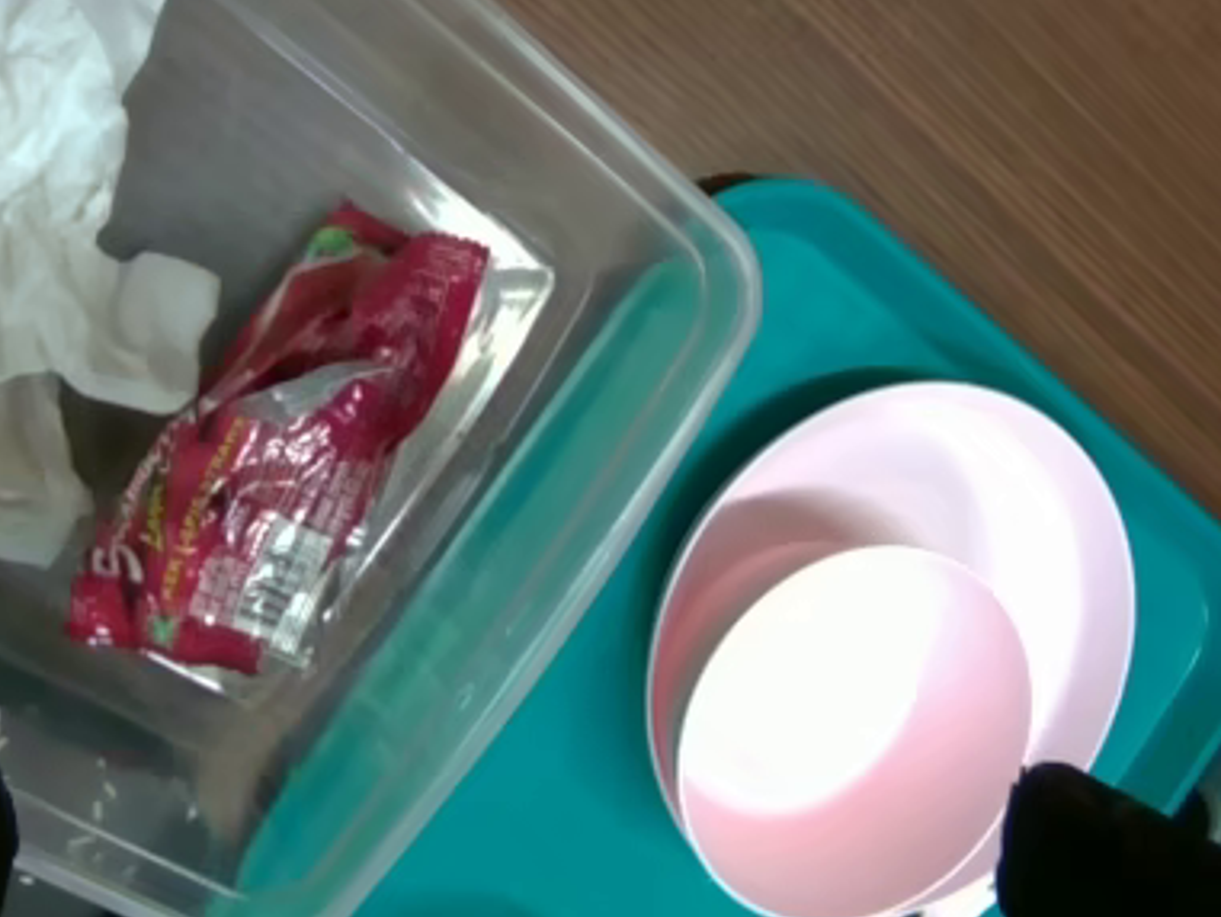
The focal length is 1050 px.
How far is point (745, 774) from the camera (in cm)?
34.8
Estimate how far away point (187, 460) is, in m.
0.254
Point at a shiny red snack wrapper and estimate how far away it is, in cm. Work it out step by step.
Position in the image: (209, 572)
Edges: (168, 660), (388, 225)
Apparent span = sqrt((388 - 168)^2 + (660 - 225)^2) = 487 px
Physical span ≈ 12.6 cm
Depth = focal length * physical span / apparent span = 1050 * 12.6 / 487 = 27.2 cm
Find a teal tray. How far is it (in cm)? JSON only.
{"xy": [546, 905], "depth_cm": 34.5}
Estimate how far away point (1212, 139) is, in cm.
36.8
